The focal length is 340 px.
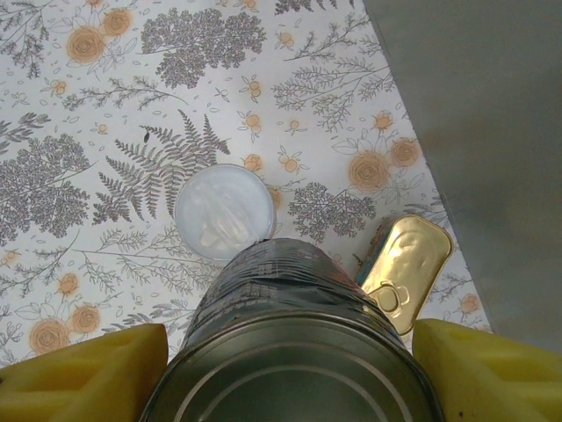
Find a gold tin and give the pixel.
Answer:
(406, 268)

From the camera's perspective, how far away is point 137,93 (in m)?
0.356

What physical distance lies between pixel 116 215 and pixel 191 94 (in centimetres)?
14.7

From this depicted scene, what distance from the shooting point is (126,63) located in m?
0.359

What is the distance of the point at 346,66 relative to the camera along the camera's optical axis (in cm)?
35.3

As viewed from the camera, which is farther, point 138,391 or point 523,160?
point 523,160

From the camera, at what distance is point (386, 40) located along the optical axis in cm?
33.2

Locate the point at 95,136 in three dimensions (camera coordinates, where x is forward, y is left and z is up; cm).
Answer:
(35.3, 19.6, 7.8)

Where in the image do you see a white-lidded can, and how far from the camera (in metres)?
[224,214], 0.258 metres

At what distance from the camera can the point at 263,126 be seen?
35.0cm

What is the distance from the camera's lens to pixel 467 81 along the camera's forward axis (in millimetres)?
237

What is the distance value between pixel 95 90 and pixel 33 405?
0.374 meters

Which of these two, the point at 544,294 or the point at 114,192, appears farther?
the point at 114,192

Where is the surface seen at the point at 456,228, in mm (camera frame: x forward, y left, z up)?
(326, -165, -16)

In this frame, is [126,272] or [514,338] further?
[126,272]

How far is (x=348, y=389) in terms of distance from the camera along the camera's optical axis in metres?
0.079

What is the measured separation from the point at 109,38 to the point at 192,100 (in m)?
0.116

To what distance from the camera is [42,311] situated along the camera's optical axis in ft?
1.116

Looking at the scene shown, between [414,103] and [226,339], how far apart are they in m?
0.310
